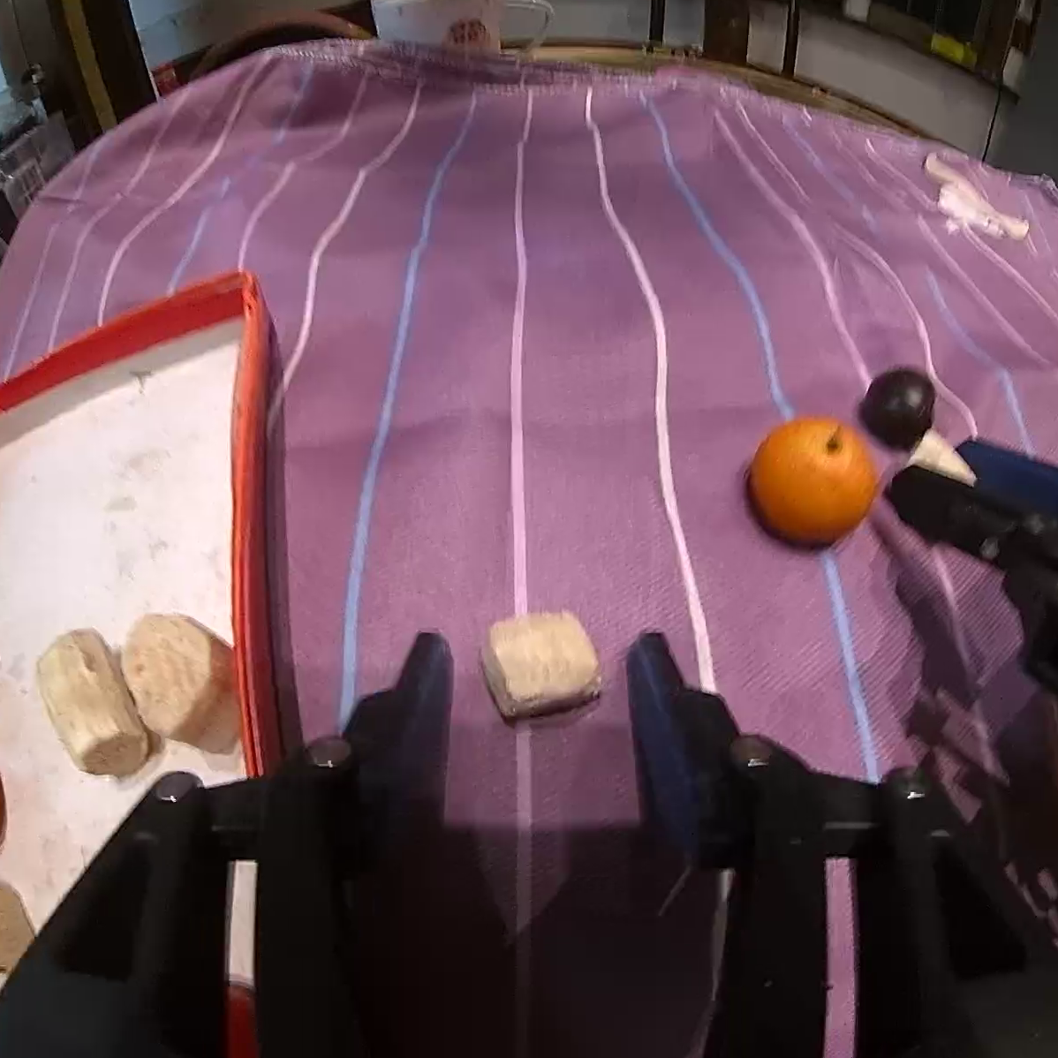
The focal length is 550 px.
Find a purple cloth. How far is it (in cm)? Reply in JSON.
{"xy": [543, 311], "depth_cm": 18.1}
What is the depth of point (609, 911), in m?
0.093
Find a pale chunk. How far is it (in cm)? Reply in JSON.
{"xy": [540, 661], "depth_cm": 10.7}
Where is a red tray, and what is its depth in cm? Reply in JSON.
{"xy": [258, 479], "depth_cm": 13.2}
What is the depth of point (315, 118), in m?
0.280
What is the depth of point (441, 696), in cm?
10.8
